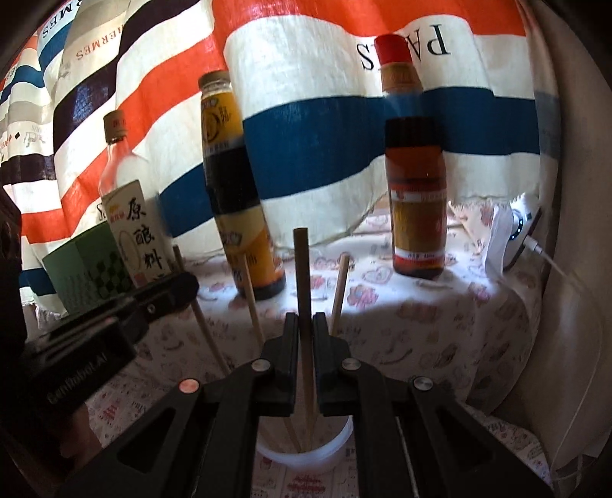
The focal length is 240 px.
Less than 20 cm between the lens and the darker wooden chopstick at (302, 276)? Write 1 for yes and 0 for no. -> 1
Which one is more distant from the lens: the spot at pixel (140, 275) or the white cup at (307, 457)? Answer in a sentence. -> Looking at the spot at pixel (140, 275) and the white cup at (307, 457), the one further back is the spot at pixel (140, 275).
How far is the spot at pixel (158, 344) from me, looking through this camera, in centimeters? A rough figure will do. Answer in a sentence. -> In camera coordinates, the spot at pixel (158, 344) has a depth of 25 cm.
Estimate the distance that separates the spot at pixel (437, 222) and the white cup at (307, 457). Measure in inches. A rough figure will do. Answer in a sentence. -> The distance from the spot at pixel (437, 222) to the white cup at (307, 457) is 9 in.
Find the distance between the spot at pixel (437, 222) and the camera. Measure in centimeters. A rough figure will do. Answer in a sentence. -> The range from the camera to the spot at pixel (437, 222) is 20 cm.
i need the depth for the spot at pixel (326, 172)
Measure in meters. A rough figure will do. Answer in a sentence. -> The estimated depth of the spot at pixel (326, 172) from the camera is 0.16 m.
